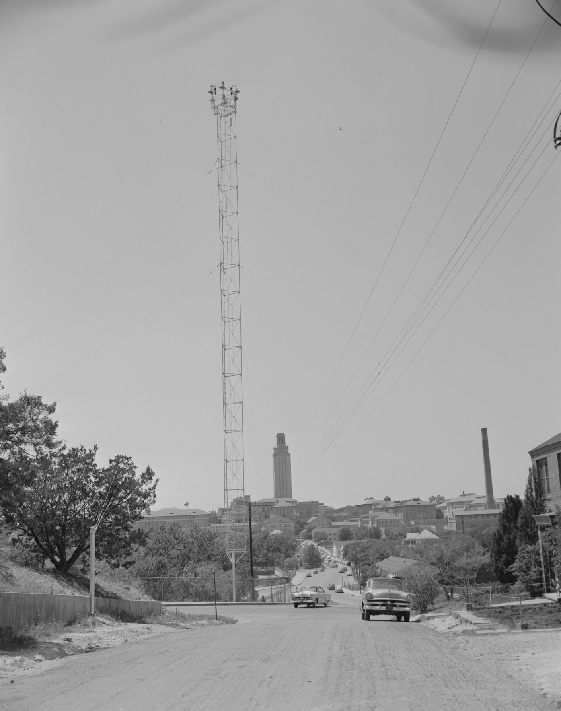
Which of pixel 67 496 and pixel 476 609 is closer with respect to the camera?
pixel 476 609

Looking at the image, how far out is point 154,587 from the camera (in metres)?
47.7

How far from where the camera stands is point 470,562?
36.3 meters

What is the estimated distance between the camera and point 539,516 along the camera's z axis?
30.5 m

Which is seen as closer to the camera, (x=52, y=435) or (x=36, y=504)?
(x=52, y=435)

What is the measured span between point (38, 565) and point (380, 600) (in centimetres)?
1398

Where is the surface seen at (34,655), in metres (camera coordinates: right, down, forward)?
(-5.27, 6.45, 14.66)

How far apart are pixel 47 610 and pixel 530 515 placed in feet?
84.0

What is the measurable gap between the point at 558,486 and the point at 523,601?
11147mm

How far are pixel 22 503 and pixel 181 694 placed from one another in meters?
9.24

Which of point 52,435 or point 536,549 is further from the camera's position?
point 536,549

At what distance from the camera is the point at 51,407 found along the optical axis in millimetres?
17797

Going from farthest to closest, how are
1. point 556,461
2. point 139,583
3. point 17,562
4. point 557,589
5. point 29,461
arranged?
1. point 139,583
2. point 556,461
3. point 17,562
4. point 557,589
5. point 29,461

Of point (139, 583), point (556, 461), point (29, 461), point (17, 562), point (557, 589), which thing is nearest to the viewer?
point (29, 461)

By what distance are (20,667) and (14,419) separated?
5899mm

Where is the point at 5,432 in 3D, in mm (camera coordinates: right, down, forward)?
(-6810, 1916, 16906)

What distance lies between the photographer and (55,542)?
93.8ft

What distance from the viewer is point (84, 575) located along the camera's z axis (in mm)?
29141

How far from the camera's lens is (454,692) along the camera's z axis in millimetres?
9156

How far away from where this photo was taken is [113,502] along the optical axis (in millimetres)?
30062

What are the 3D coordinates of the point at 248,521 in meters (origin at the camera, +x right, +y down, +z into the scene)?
(-3.22, 16.49, 67.81)

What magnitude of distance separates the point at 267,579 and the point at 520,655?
179ft

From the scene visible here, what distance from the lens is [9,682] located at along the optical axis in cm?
1162
